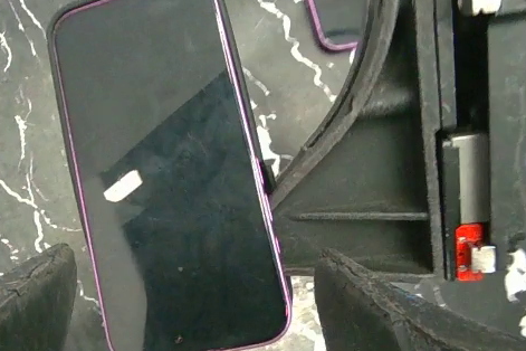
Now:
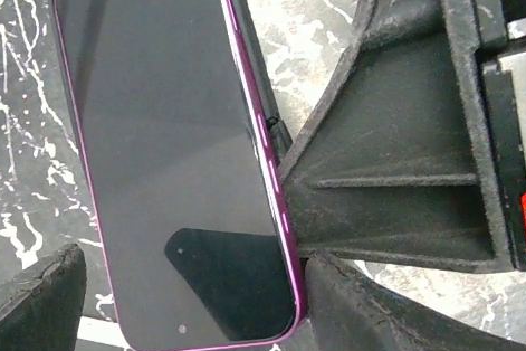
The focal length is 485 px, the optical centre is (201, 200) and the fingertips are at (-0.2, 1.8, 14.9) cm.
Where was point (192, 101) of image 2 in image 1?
[196, 143]
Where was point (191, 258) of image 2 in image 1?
[190, 275]
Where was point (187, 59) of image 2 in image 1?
[196, 112]
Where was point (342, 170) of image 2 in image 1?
[320, 206]
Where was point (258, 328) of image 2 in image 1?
[254, 332]
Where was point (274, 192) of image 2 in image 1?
[269, 220]
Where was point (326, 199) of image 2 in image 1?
[303, 229]
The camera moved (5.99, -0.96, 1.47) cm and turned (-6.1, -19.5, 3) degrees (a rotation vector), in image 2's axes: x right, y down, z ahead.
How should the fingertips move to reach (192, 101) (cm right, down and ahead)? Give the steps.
In image 1: (196, 143)
Lens distortion: small
With the camera's turn undone = (196, 143) rotated by (6.1, 19.5, -3) degrees = (364, 80)
Shift in x = 364 - 192 = 172 px
Pixels from centre = 364 - 201 = 163 px
Depth = (focal length * move right - pixels from centre * move ahead) / shift = (485 * 5.99 - 163 * 1.47) / 172 = (2905.15 - 239.61) / 172 = 2665.54 / 172 = 15.5 cm
Right of the camera = (x - centre x) * depth / focal length = (192 - 201) * 15.5 / 485 = -0.3 cm
Down from the camera = (y - centre y) * depth / focal length = (101 - 200) * 15.5 / 485 = -3.2 cm
Offset = (right, down, depth) - fingertips = (-0.3, -3.2, 15.5) - (-0.2, 1.8, 14.9) = (-0.1, -5.0, 0.6) cm
If I closed now, would that point be between the fingertips? no
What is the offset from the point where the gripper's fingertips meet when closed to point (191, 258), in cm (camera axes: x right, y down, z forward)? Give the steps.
In image 1: (190, 275)
Lens distortion: small
With the camera's turn undone = (190, 275) rotated by (6.1, 19.5, -3) degrees = (363, 221)
Shift in x = 363 - 191 = 172 px
Pixels from centre = 363 - 201 = 162 px
Depth = (focal length * move right - pixels from centre * move ahead) / shift = (485 * 5.99 - 162 * 1.47) / 172 = (2905.15 - 238.14) / 172 = 2667.01 / 172 = 15.5 cm
Right of the camera = (x - centre x) * depth / focal length = (191 - 201) * 15.5 / 485 = -0.3 cm
Down from the camera = (y - centre y) * depth / focal length = (258 - 200) * 15.5 / 485 = 1.9 cm
Offset = (right, down, depth) - fingertips = (-0.3, 1.9, 15.5) - (-0.2, 1.8, 14.9) = (-0.1, 0.1, 0.6) cm
If I closed now, would that point be between the fingertips? yes
